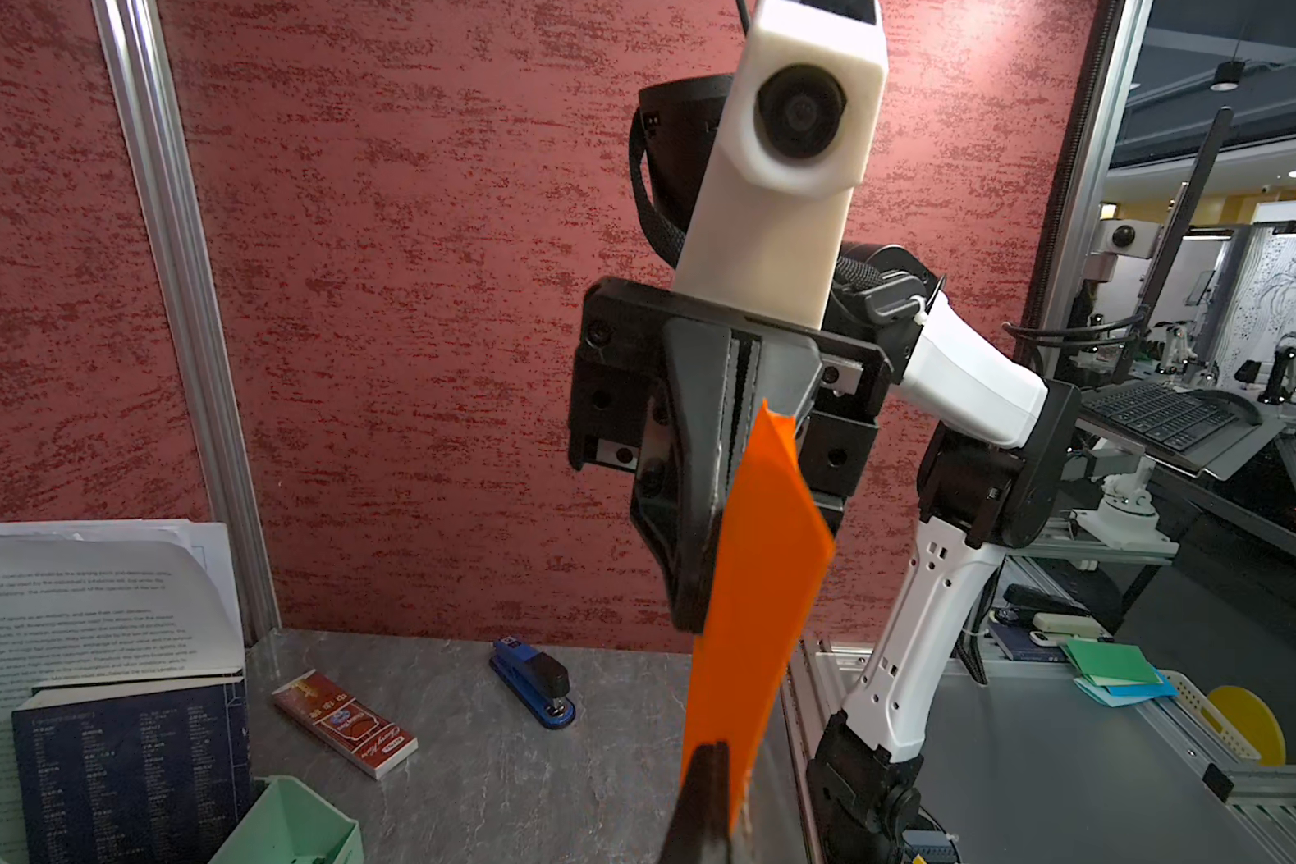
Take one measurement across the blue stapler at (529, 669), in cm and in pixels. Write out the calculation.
Actual size ≈ 14.1 cm
Opposite edges: (502, 638), (573, 719)
Apparent size = sqrt((573 - 502)^2 + (719 - 638)^2) = 108 px
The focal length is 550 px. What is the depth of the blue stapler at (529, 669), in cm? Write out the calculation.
Distance = focal length * actual size / apparent size = 550 * 14.1 / 108 = 71.8 cm
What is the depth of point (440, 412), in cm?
71.5
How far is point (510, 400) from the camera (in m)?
0.72
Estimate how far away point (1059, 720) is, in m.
0.75
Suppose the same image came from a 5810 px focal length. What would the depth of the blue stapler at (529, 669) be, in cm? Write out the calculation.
Distance = focal length * actual size / apparent size = 5810 * 14.1 / 108 = 758.5 cm
